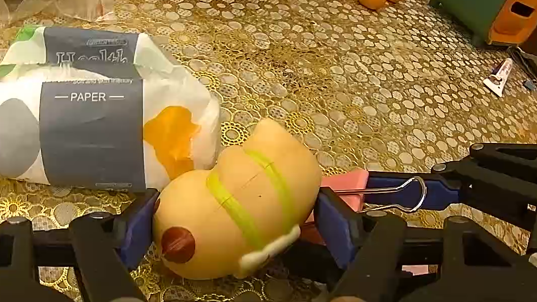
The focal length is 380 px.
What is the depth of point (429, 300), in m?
0.055
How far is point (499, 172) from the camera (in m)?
0.139
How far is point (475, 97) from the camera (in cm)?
34.8
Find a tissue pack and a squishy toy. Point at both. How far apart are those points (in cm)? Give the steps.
Tissue pack: at (96, 118), depth ~ 14.9 cm
Squishy toy: at (237, 198), depth ~ 12.5 cm
Gap across the image ~ 6.4 cm
Depth gap = 14.9 - 12.5 = 2.4 cm
Distance = sqrt(gap across the image**2 + depth gap**2) = sqrt(6.4**2 + 2.4**2) = 6.8 cm
